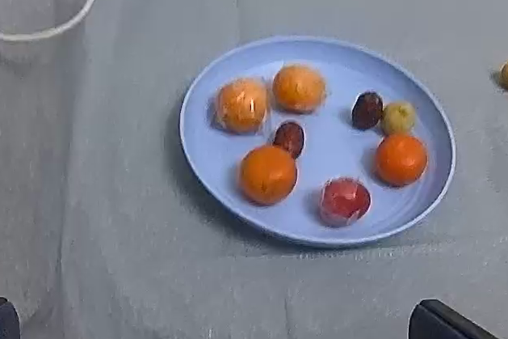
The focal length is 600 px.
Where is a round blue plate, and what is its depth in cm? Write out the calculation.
Location: (337, 150)
Edge pixels: (181, 141), (453, 141)
Size in the image = 453 − 181 = 272 px
True size ≈ 20.0 cm
Distance from the camera = focal length × true size / size in the image = 600 × 20.0 / 272 = 44.1 cm
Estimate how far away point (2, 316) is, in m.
0.129
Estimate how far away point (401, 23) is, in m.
0.548
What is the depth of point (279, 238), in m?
0.375
